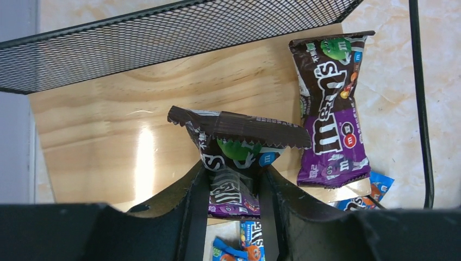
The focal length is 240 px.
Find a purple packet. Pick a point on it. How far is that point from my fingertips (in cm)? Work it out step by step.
Where the fingertips would meet: at (234, 161), depth ≈ 14.9 cm
Purple packet: at (327, 55), depth ≈ 17.0 cm
Ahead = object depth - fingertip depth = 17.0 - 14.9 = 2.1 cm
Right of the fingertips ≈ 6.8 cm
Down from the fingertips ≈ -7.4 cm
Total distance = √(ahead² + right² + down²) = √(2.1² + 6.8² + (-7.4)²) = 10.3 cm
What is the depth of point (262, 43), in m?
0.199
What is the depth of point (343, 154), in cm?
17.9
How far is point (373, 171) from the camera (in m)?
0.368
